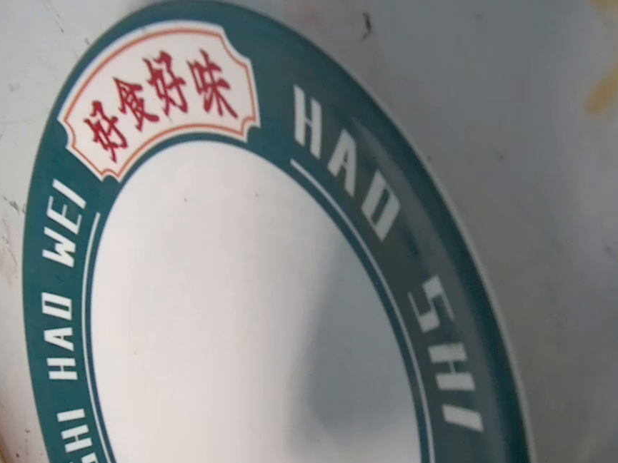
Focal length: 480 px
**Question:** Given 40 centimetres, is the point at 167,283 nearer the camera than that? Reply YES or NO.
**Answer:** YES.

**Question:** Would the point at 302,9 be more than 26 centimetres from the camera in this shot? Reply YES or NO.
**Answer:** NO.

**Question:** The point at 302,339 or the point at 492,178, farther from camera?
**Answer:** The point at 302,339.

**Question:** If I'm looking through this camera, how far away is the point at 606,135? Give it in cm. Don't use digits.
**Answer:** Seven centimetres.

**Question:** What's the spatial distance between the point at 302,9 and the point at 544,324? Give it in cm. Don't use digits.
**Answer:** Eight centimetres.

